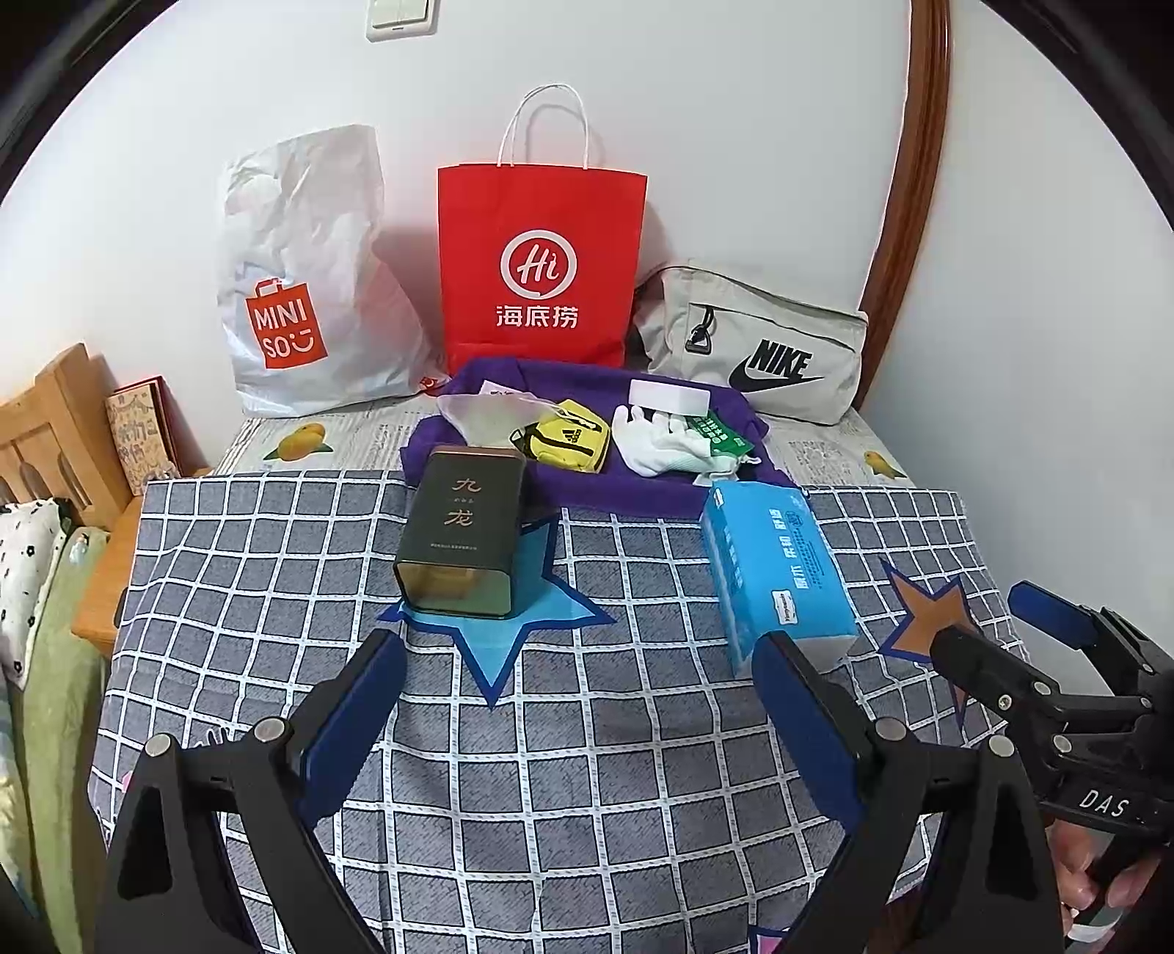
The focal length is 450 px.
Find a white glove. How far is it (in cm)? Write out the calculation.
Pixel: (658, 445)
Opposite edges: (612, 436), (736, 459)
Size in the image = √((736 − 612)² + (459 − 436)²) = 126 px
Physical size ≈ 13.1 cm
Distance = focal length × physical size ÷ size in the image = 450 × 13.1 ÷ 126 = 46.8 cm
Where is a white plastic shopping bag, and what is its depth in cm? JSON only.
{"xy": [323, 329], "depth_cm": 38.0}
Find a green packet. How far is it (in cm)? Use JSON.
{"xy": [727, 442], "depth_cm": 46.2}
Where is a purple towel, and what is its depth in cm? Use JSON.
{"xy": [601, 389], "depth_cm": 53.9}
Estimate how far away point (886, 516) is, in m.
0.433
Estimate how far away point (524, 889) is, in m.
0.182
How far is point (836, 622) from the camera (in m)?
0.272
